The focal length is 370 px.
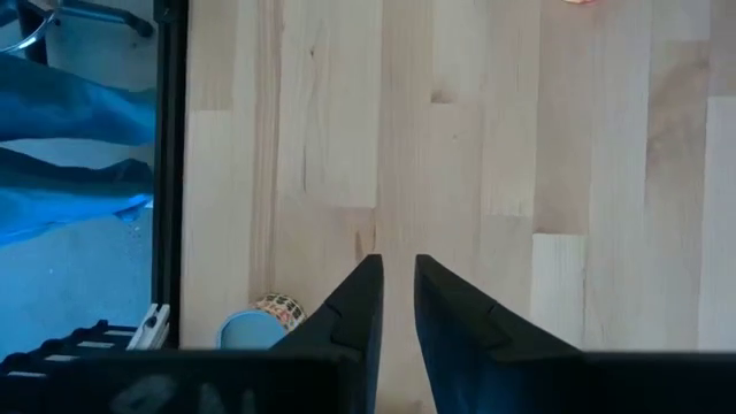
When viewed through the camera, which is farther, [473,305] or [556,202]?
[556,202]

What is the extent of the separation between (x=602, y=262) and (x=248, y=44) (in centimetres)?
38.0

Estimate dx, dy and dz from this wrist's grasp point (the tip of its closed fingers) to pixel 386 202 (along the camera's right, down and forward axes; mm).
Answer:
(9, -20, 232)

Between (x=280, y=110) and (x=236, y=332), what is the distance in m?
0.200

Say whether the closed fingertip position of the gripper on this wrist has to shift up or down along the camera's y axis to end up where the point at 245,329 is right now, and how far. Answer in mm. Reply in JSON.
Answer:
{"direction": "down", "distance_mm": 81}

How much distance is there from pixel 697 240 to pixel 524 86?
198 mm

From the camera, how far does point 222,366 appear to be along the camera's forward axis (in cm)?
3.3

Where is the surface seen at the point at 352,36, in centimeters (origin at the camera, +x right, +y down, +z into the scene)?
(-1.2, -15.7, 34.4)

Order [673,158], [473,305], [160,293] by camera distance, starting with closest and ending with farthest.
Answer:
[473,305] → [673,158] → [160,293]

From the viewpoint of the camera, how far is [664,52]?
0.318 m

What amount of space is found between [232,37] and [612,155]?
365mm

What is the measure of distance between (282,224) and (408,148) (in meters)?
0.138

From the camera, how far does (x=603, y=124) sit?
32.3 cm

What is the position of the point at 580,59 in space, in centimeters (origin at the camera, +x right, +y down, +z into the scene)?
(18.9, -12.9, 32.5)

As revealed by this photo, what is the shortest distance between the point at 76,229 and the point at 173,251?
1.168m

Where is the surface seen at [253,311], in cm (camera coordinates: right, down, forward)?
(-8.9, 8.4, 29.4)

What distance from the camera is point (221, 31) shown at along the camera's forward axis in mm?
356

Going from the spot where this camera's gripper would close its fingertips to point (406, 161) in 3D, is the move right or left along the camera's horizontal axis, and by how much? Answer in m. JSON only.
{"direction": "right", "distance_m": 0.027}

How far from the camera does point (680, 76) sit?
31.7 centimetres

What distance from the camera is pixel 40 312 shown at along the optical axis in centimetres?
125.2

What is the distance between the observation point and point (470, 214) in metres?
0.334

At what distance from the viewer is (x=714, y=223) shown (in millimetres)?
314

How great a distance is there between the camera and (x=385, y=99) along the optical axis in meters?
0.341

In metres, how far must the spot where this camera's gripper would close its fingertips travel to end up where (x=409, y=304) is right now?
0.244

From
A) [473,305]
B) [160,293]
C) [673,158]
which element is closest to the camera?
[473,305]

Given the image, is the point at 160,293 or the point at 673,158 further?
the point at 160,293

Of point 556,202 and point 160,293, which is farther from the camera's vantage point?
point 160,293
